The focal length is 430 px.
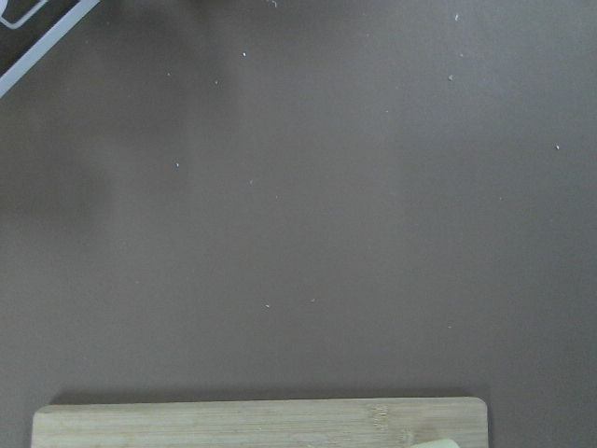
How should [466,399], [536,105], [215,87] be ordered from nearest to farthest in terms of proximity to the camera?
[466,399] < [215,87] < [536,105]

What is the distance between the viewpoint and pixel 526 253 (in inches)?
14.64

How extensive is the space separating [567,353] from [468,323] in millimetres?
90

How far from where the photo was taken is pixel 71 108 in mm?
349

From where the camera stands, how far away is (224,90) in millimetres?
363

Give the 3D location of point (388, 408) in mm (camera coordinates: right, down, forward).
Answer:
(68, 138, 327)

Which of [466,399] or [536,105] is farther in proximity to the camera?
[536,105]

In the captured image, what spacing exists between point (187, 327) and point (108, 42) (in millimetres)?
243

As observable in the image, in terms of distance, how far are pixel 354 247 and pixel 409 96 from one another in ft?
0.466

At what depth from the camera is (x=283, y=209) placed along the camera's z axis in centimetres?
35.6

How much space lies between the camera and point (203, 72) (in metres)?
0.364

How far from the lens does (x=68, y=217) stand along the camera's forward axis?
1.109ft

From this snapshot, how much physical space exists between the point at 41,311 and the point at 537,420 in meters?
0.403

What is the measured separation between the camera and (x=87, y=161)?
0.345 m

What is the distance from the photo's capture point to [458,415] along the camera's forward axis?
33.2 centimetres

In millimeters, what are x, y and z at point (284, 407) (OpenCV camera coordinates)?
(-11, 134, 320)

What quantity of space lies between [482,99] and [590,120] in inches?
4.11

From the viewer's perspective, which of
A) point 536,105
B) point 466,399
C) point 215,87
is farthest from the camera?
point 536,105

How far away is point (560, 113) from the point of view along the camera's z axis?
39.1 cm

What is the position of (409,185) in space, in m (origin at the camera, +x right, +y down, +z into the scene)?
(0.094, -0.035, 0.369)

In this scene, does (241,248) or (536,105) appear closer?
(241,248)

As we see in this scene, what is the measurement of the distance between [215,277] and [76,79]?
197 mm
